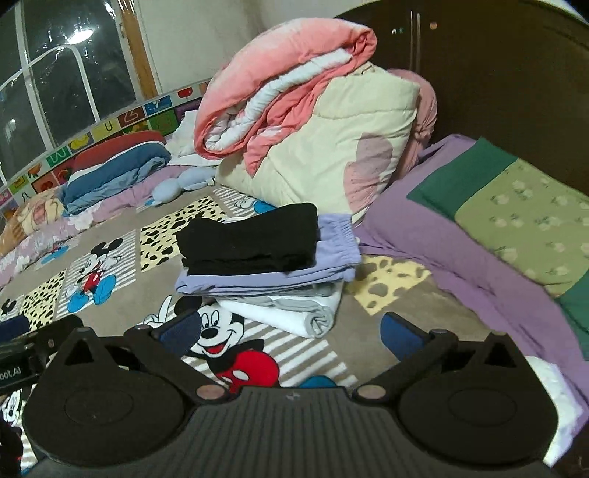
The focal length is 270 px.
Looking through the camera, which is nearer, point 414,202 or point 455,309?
point 455,309

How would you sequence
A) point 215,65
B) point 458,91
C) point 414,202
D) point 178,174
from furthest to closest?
1. point 215,65
2. point 178,174
3. point 458,91
4. point 414,202

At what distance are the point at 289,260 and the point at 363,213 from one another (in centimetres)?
23.0

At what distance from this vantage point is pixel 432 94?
1.702ft

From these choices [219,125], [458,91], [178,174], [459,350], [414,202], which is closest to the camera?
[459,350]

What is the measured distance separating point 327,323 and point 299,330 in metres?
0.038

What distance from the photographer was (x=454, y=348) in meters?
0.072

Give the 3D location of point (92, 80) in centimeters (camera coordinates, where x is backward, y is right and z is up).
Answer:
(-101.8, -113.4, 95.5)

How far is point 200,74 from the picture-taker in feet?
4.310

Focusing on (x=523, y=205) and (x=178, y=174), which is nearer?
(x=523, y=205)

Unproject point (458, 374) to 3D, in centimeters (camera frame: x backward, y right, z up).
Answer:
(-5.7, 4.4, -3.4)

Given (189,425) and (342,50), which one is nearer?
(189,425)

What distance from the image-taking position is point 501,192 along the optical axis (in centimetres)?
34.8

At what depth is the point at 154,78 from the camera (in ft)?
3.961

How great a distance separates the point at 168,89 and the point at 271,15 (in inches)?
29.10

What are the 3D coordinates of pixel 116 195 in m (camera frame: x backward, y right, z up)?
(-0.994, -0.756, 0.226)

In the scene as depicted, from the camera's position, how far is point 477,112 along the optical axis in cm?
48.8

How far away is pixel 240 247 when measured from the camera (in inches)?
15.12

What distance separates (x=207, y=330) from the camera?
1.353 ft

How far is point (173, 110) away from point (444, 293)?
157.3cm

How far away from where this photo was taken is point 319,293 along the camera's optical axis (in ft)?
1.189

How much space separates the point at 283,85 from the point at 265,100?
0.060 m

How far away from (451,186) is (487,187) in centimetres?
6.9
